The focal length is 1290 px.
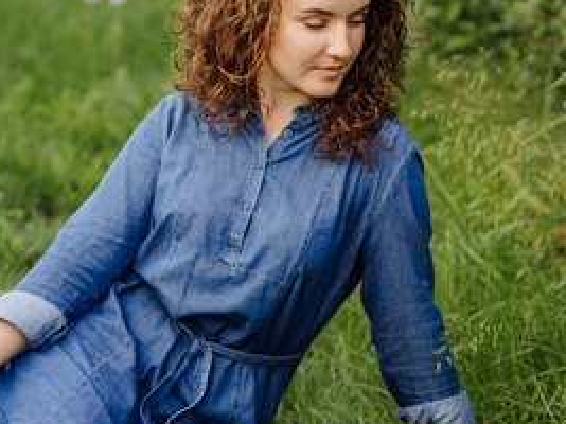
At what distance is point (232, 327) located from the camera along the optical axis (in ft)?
8.00

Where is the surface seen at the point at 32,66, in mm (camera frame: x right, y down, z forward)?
(-995, -578, 5082)

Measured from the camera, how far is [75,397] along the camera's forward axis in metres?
2.36

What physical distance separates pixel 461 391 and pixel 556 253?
0.95 metres

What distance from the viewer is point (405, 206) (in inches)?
95.7

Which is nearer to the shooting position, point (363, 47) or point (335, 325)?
point (363, 47)

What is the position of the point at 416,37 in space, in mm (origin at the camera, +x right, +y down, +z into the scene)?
(281, -370, 2756)

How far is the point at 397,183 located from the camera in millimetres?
2432

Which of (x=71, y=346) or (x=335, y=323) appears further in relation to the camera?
(x=335, y=323)

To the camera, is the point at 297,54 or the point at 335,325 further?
the point at 335,325

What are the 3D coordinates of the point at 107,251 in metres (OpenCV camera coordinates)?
(-0.34, 0.08, 2.46)

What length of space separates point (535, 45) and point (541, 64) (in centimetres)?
6

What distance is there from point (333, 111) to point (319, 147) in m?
0.08

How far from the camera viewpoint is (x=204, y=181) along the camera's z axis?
7.99ft

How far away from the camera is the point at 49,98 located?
479 cm

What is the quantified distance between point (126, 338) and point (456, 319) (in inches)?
35.1

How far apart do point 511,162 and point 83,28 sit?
8.58 ft

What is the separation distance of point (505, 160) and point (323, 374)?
810 mm

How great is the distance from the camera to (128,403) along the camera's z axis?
2413 millimetres

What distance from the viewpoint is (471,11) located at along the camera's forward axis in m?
4.05

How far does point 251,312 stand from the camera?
7.86ft
